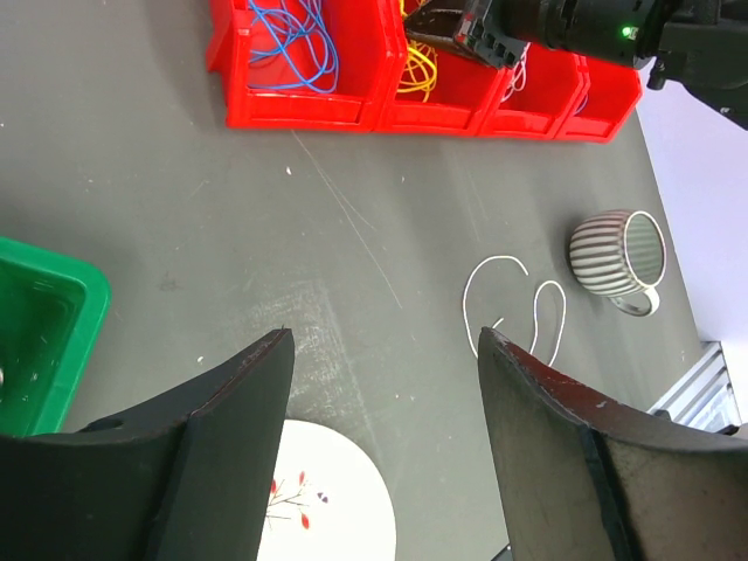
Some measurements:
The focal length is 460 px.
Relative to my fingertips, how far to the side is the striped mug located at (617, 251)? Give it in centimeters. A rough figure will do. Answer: right by 25
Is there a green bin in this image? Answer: yes
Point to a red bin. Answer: (305, 111)
